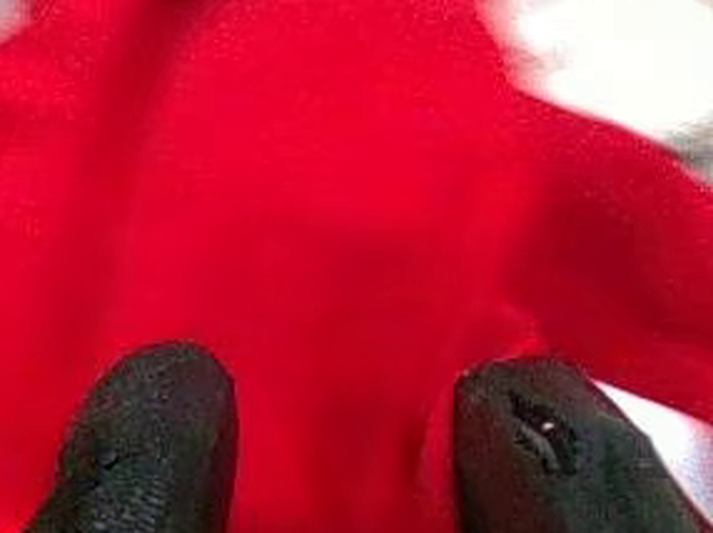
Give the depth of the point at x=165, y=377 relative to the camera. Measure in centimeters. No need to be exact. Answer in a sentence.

The point at x=165, y=377 appears at a camera distance of 8 cm.

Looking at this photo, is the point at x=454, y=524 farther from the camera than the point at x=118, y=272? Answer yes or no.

no

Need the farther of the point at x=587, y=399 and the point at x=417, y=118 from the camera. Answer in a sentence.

Of the point at x=587, y=399 and the point at x=417, y=118, the camera is farther from the point at x=417, y=118.

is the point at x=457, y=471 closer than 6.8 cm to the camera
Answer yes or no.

no

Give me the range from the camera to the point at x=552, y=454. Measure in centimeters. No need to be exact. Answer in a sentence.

Measured from the camera, the point at x=552, y=454 is 8 cm away.

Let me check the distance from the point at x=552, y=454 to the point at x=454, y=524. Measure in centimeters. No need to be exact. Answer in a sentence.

The distance separating the point at x=552, y=454 and the point at x=454, y=524 is roughly 2 cm.

